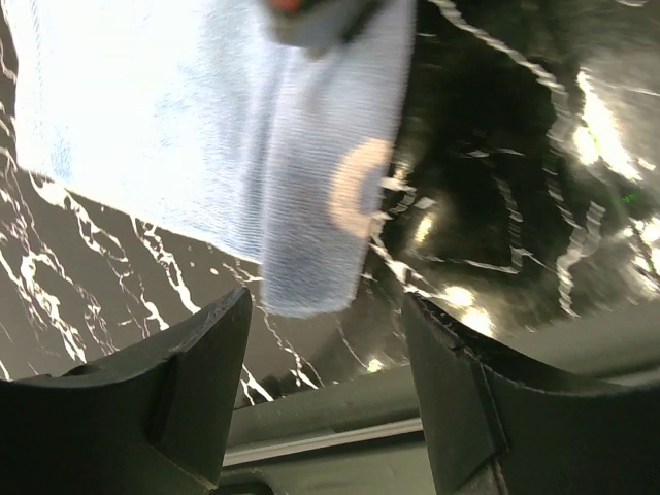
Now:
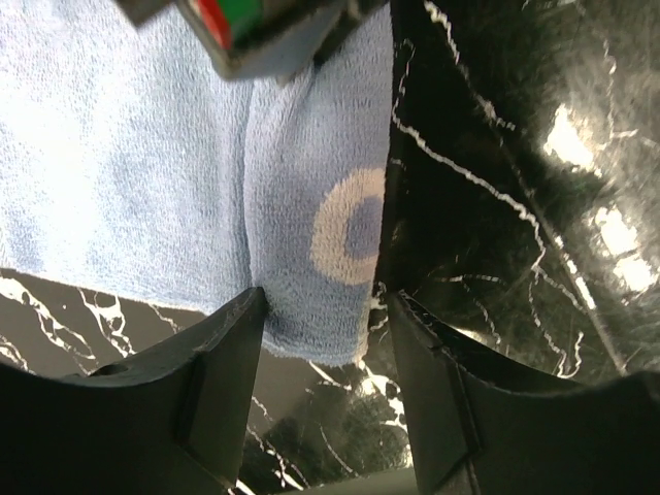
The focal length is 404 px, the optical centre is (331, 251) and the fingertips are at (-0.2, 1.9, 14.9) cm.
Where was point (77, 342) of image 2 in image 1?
[112, 245]
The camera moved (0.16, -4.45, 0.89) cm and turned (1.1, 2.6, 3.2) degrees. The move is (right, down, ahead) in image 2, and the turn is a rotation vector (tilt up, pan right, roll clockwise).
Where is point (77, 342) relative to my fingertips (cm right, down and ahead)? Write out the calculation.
In image 1: (112, 245)
Lens distortion: small
Without the rotation = (112, 245) rotated by (-1.1, -2.6, -3.2) degrees = (88, 266)
Parallax in y = 266 - 342 = -76 px
Pixels from centre = 266 - 251 = 15 px
Depth = (focal length * move down - pixels from centre * move ahead) / parallax = (404 * (-4.45) - 15 * 0.89) / (-76) = (-1797.8 - 13.35) / (-76) = -1811.15 / (-76) = 23.8 cm
Right of the camera: about -15.2 cm
Down from the camera: about 5.5 cm
Offset = (right, down, depth) - fingertips = (-15.2, 5.5, 23.8) - (-0.2, 1.9, 14.9) = (-15.0, 3.6, 8.9) cm
Between the fingers? no
